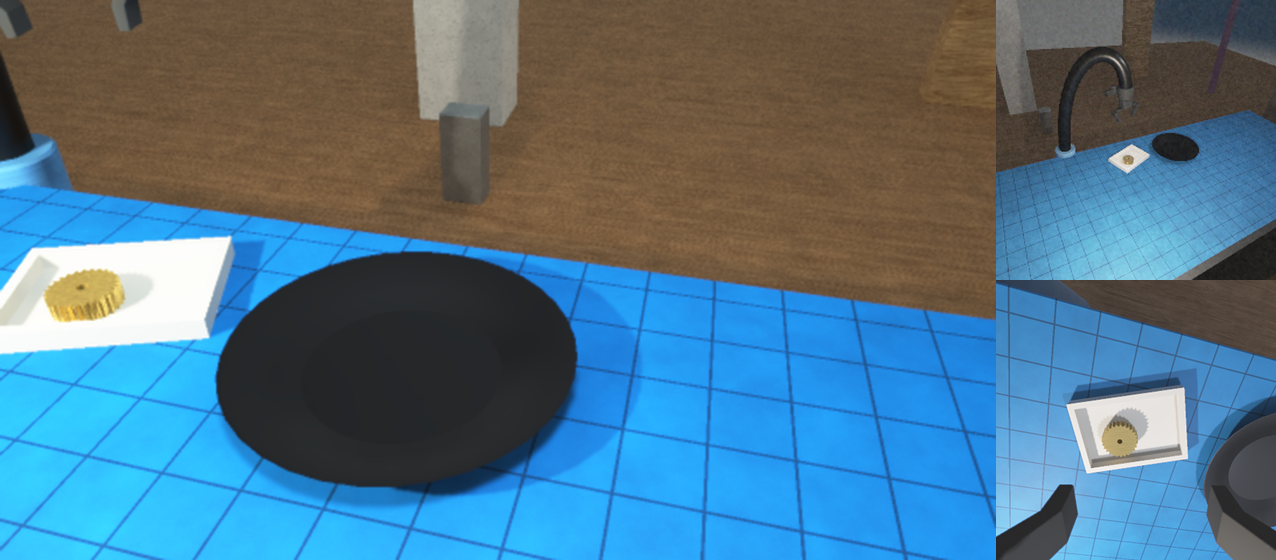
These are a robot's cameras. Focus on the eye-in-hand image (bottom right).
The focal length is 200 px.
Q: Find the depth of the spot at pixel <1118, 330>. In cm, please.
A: 24.6 centimeters
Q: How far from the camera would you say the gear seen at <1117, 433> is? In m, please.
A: 0.279 meters
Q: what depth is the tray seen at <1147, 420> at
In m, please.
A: 0.290 meters
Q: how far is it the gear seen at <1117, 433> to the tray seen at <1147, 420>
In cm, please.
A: 4.7 centimeters
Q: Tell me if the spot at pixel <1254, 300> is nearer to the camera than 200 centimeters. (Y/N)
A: Y
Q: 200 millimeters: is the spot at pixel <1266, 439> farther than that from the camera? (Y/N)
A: Y
